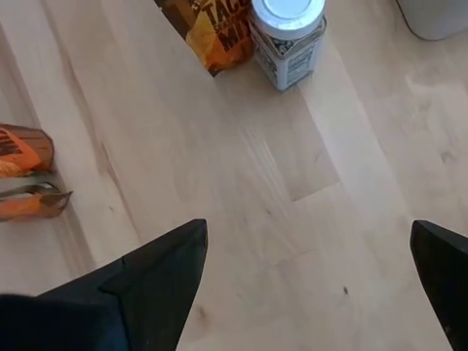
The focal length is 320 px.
The fingertips would draw level with the orange taco mix packet at pixel (10, 150) after a forward move of 14.1 centimeters.
The approach-axis offset between the TCP and the white-capped jar is 11.0 centimeters.
I need to move sideways to line up with the white-capped jar, and the move is 0.6 centimeters to the left.
Per the wrist feed, pointing the jaws at the white-capped jar needs a move up.
To be in line with the orange taco mix packet at pixel (10, 150), the fingertips should slide 22.2 centimeters to the left.
